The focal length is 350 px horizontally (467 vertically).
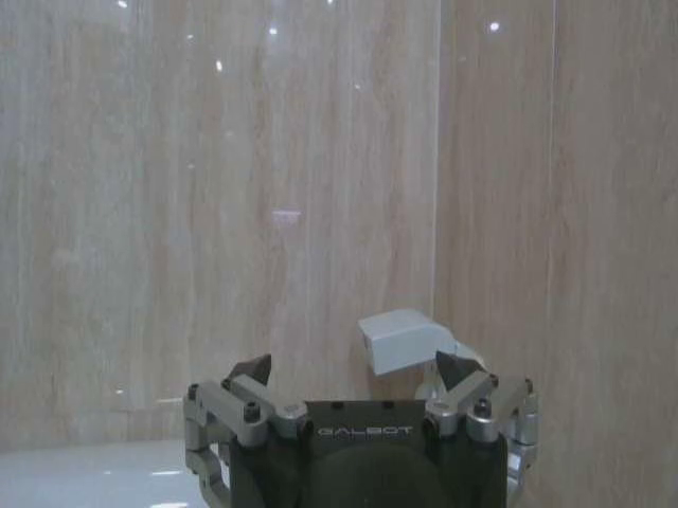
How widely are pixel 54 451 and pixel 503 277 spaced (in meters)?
0.609

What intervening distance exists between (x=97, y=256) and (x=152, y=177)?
0.364 feet

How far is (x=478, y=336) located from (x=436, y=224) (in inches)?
6.58

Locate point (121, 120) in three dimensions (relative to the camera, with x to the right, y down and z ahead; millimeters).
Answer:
(-318, -151, 490)

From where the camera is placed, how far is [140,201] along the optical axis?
1.607ft

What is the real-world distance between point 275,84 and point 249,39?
0.065m

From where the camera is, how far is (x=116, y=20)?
49.5cm

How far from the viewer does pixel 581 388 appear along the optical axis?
0.989 ft

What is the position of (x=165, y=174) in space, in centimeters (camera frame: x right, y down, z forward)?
(-25.7, -9.4, 49.7)

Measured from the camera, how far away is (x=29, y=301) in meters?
0.460

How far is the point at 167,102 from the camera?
502mm

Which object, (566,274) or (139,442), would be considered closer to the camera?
(566,274)

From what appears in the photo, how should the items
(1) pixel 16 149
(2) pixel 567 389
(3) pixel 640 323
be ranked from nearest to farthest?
1. (3) pixel 640 323
2. (2) pixel 567 389
3. (1) pixel 16 149

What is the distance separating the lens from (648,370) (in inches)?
9.75

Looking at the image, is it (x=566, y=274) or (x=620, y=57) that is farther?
(x=566, y=274)

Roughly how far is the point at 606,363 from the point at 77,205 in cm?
63.1

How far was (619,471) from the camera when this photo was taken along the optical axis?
0.876ft

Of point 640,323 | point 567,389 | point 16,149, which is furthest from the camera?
point 16,149

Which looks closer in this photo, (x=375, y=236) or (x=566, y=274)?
(x=566, y=274)

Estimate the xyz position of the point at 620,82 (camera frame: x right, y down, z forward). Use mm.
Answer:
(225, -108, 274)

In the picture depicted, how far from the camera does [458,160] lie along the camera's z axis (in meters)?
0.516

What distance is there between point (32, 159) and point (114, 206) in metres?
0.115

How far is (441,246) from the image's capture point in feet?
1.828
